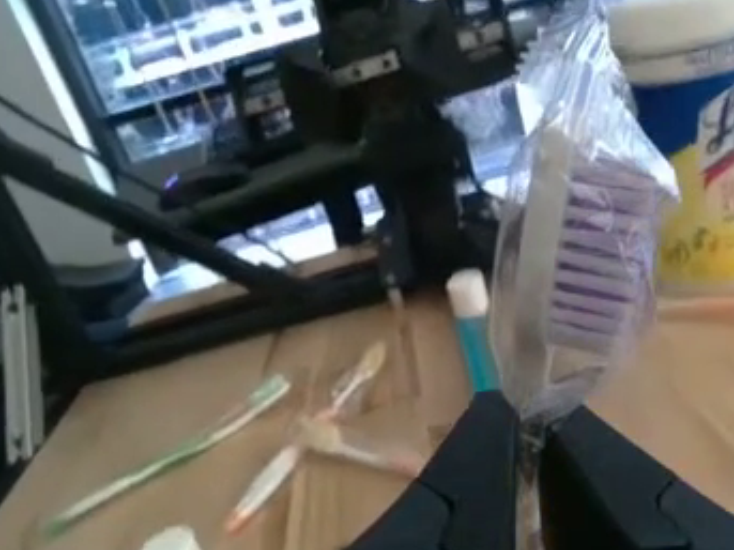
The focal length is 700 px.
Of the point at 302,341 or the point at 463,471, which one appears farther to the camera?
the point at 302,341

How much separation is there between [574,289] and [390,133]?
51.5 cm

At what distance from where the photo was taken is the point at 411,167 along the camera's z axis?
60.2 centimetres

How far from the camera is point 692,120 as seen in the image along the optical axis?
0.431m

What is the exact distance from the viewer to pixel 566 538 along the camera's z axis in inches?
3.00

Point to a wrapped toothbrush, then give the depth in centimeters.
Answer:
[563, 253], 8.4 centimeters

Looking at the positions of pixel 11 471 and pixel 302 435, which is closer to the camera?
pixel 302 435

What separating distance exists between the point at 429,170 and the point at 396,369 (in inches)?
7.31

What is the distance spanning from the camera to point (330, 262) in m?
0.787

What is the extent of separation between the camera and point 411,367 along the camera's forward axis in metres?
0.527

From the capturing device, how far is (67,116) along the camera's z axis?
3.291m

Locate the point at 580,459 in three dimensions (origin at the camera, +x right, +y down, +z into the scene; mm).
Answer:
(24, 21, 76)

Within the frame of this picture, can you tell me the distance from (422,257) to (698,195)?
0.262 metres

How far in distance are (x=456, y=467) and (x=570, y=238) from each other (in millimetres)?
31

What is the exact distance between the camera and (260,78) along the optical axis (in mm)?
466

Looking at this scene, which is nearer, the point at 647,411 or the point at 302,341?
the point at 647,411

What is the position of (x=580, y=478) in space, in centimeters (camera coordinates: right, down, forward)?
(2.3, 2.2, 7.1)

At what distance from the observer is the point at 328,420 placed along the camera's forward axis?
0.485 metres
